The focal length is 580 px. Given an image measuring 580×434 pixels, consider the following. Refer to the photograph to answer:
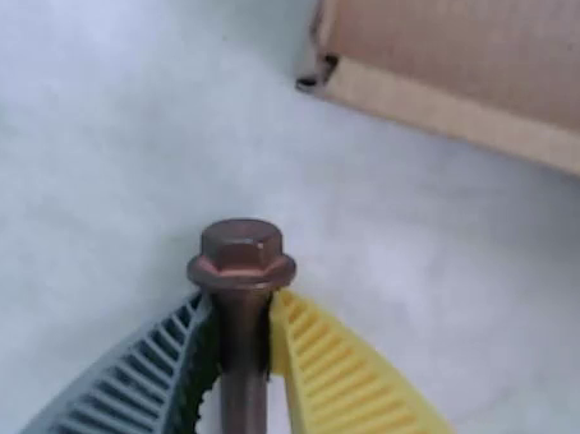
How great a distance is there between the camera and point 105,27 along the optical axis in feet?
0.38

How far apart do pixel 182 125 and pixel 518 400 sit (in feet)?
0.33

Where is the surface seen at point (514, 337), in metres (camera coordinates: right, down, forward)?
(0.052, 0.028, 0.138)

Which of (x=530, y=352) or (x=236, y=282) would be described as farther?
(x=530, y=352)

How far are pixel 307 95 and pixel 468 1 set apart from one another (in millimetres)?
39

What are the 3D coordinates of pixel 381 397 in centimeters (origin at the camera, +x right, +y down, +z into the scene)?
(1.4, 2.8, 9.0)

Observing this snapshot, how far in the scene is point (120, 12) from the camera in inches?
4.56

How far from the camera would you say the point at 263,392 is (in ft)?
0.40

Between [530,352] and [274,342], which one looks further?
[530,352]

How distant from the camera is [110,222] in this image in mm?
122

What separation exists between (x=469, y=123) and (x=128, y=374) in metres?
0.07

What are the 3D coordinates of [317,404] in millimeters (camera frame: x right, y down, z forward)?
(4, 29, 90)

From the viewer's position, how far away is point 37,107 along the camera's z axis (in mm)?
117

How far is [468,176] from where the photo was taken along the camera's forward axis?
13.1 centimetres

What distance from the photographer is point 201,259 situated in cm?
11.5

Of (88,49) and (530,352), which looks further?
(530,352)

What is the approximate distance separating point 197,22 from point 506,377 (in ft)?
0.35

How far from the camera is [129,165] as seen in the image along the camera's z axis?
12.1cm

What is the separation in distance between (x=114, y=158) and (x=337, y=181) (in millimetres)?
48

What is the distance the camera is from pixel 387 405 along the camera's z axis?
8.9 centimetres

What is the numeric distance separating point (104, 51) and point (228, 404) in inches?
3.06
